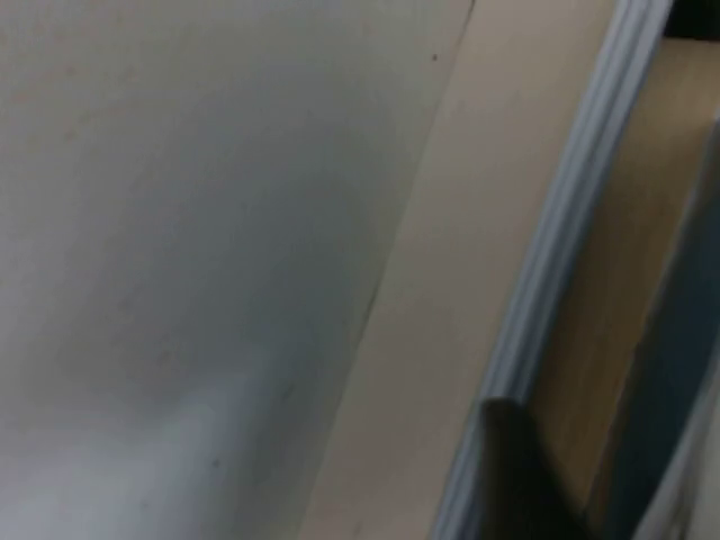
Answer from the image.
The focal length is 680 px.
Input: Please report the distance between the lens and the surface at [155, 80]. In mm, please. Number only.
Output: 91
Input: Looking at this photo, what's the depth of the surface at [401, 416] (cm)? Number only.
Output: 16.2
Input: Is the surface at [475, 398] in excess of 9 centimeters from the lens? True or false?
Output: True
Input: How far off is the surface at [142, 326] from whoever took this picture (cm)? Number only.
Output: 10.2
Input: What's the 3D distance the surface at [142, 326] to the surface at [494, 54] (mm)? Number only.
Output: 107
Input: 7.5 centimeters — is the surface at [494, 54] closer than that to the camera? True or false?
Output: False
